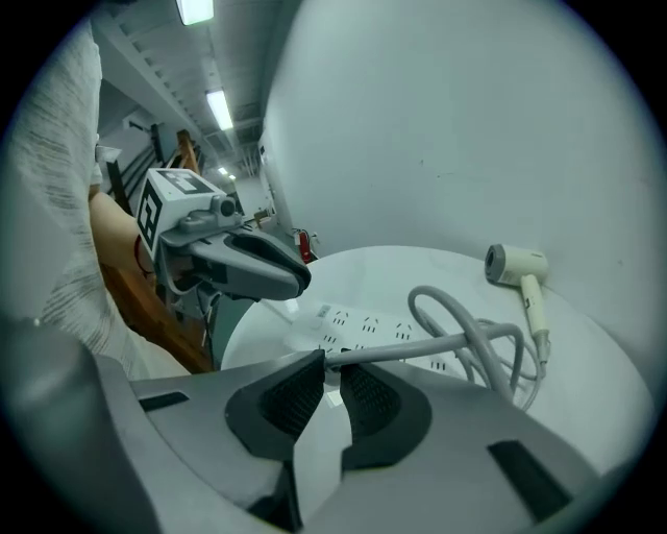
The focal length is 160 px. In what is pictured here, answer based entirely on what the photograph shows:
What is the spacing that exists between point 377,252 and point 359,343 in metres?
0.275

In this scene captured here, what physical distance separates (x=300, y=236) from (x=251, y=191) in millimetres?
2815

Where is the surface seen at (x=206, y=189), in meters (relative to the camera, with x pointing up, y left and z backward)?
(0.089, 0.141, -0.135)

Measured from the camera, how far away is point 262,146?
2.215 meters

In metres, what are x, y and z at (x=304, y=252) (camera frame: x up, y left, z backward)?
(0.188, 0.331, -1.734)

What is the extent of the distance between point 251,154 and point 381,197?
385.3cm

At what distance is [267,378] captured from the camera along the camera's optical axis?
2.55 inches

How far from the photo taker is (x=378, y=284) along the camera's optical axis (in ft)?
1.006

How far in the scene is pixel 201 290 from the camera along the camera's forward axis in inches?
5.45

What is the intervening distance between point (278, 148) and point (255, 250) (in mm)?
2026

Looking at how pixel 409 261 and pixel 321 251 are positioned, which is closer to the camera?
pixel 409 261

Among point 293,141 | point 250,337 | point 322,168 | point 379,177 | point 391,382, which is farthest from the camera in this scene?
point 293,141

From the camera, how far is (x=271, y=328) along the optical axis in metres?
0.255

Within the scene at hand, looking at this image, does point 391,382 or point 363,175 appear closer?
point 391,382

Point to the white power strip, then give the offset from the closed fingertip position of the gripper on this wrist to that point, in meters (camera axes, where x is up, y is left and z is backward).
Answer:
(376, 328), offset (-0.022, -0.061, -0.085)

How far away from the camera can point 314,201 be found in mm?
1202

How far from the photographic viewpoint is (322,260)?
0.431m

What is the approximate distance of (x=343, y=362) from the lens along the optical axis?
92 millimetres

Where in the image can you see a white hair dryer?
[515, 263]
